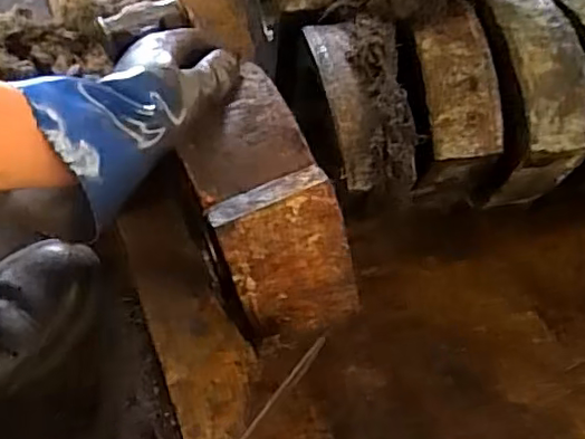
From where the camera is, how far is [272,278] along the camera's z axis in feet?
1.538

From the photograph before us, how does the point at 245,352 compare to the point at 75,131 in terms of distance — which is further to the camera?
the point at 245,352

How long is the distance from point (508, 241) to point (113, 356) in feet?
1.344

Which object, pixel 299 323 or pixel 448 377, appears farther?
pixel 448 377

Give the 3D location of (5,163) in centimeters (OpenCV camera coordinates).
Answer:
(-16.1, -3.1, 37.2)

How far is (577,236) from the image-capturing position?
0.680 m

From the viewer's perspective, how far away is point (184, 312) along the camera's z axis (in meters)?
0.648

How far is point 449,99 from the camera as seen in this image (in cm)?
53.5

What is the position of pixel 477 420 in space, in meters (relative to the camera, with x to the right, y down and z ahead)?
(0.174, 0.189, 0.626)

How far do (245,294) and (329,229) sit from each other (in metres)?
0.075

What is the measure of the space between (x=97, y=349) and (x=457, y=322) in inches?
13.87

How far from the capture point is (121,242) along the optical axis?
0.662 metres

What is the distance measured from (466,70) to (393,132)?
0.086 m

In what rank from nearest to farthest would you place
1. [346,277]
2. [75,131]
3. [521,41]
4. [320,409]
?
1. [75,131]
2. [346,277]
3. [521,41]
4. [320,409]

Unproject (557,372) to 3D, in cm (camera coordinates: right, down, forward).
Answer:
(25.6, 14.8, 64.4)

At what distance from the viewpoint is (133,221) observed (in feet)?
2.295

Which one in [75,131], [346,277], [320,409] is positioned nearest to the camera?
[75,131]

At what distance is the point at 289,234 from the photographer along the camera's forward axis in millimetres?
458

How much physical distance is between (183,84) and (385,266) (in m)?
0.302

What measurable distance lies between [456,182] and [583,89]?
0.125 m

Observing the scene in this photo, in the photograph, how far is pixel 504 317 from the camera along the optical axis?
0.663m

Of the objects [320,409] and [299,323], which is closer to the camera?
[299,323]

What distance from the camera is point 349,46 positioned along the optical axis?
545 millimetres
